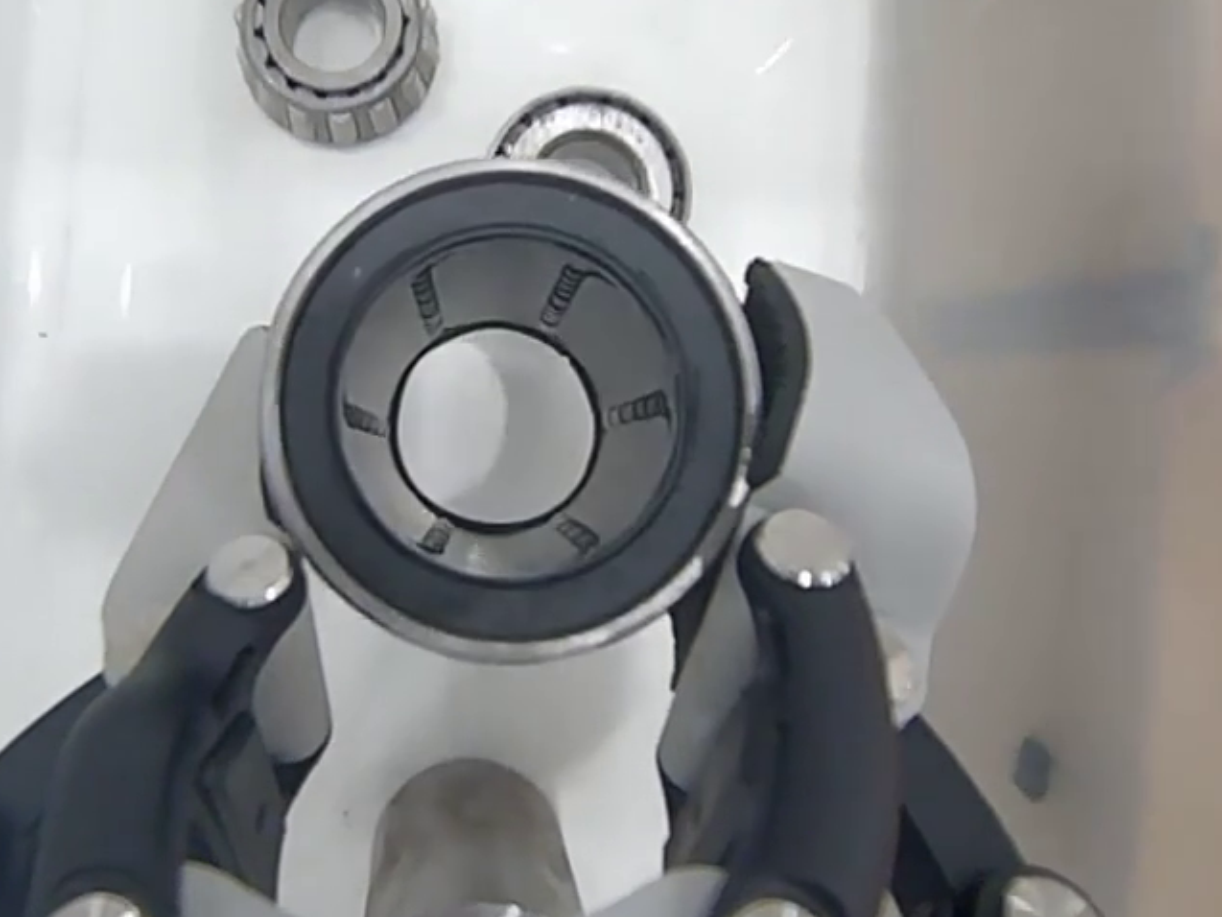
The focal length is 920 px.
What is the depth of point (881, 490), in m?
0.091
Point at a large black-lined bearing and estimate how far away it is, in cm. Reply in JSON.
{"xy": [513, 371], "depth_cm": 18.0}
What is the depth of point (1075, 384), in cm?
12.7
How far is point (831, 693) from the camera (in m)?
0.073
